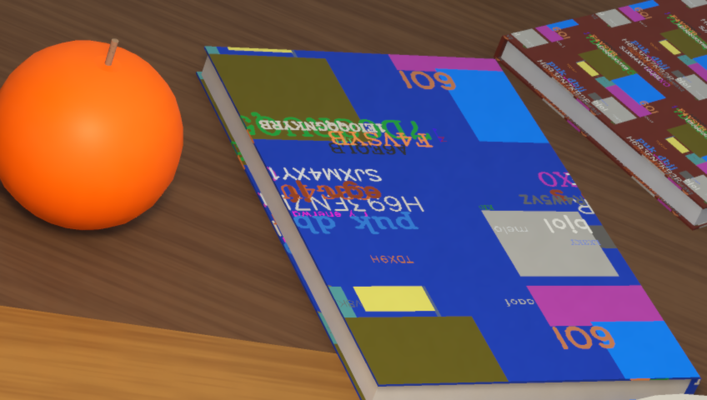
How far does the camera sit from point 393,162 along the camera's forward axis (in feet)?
3.22

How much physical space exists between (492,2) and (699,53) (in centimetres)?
9.5

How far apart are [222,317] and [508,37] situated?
25.0 cm

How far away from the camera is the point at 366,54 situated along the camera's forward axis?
3.404ft

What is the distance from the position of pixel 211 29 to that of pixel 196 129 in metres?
0.07

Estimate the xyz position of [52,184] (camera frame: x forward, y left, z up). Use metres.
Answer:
(0.874, 0.105, 0.005)

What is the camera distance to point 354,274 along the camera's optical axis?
915mm

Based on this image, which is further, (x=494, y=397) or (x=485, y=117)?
(x=485, y=117)

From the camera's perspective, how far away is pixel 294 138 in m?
0.97

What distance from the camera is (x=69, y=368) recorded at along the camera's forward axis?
84.7 centimetres

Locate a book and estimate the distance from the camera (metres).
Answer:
(438, 230), 0.953 metres

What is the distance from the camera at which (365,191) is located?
0.96 metres

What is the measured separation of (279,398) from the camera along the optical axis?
868mm

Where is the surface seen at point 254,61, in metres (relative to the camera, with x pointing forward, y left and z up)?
(1.008, 0.040, 0.056)

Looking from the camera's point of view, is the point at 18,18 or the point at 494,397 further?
the point at 18,18

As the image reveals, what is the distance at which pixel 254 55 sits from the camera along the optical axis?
1.01m

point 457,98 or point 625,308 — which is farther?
point 457,98

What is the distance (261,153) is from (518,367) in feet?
0.44
